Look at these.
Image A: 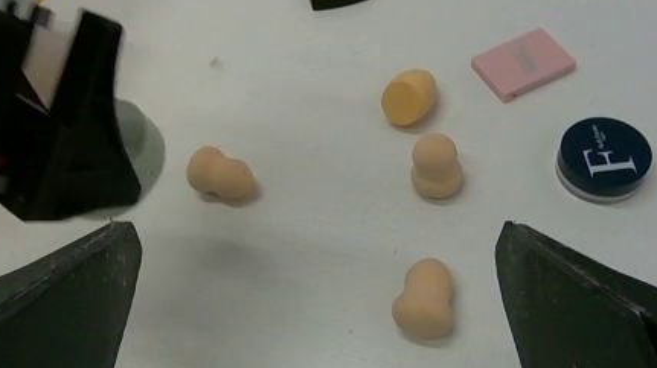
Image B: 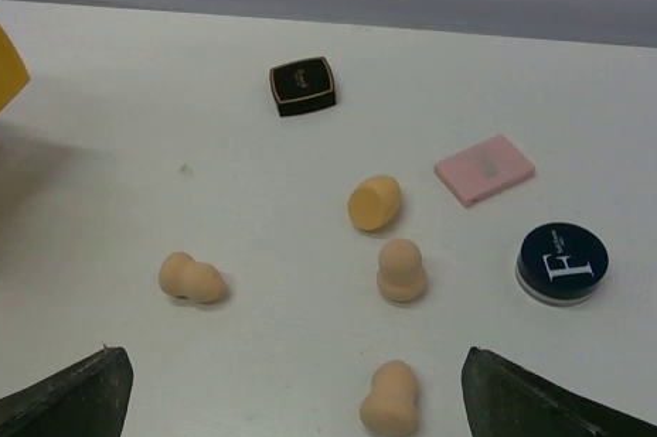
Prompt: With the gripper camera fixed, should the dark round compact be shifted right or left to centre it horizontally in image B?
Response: Left.

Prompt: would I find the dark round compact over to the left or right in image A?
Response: Right.

